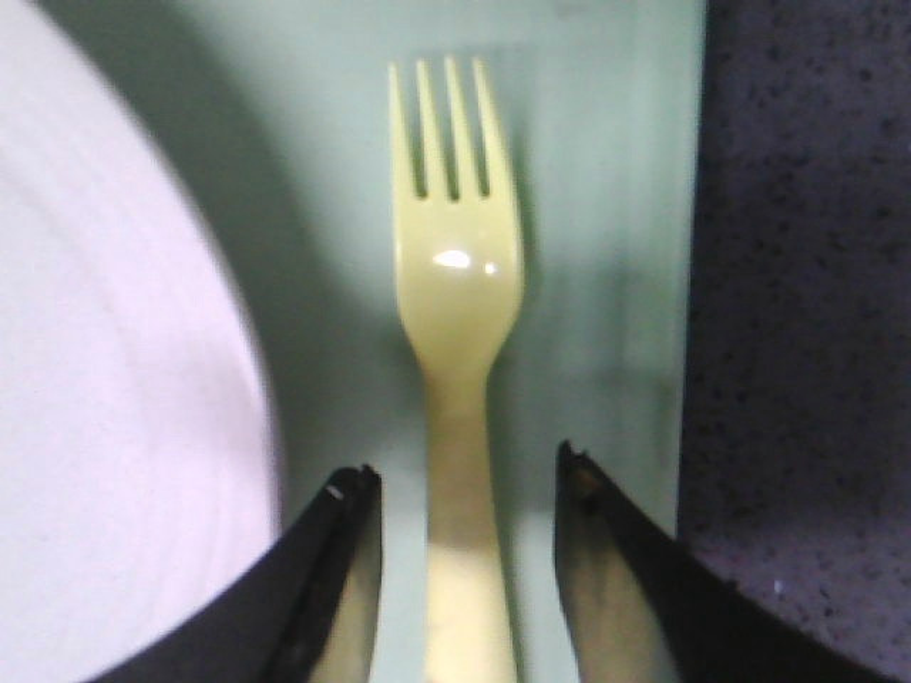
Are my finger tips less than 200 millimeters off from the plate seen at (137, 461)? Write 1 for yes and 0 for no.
1
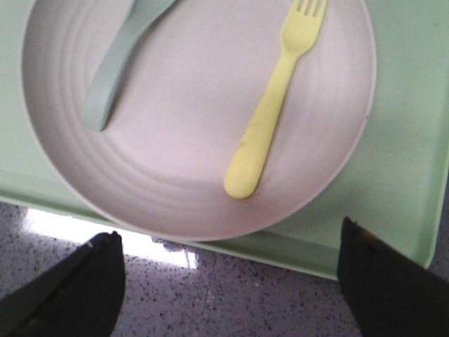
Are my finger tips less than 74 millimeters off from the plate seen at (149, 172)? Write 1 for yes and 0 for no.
0
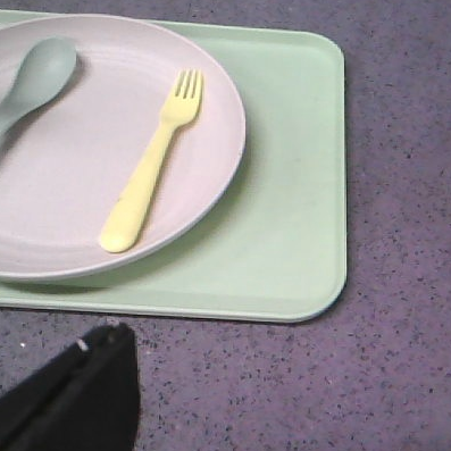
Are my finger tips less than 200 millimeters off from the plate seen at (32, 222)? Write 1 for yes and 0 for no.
0
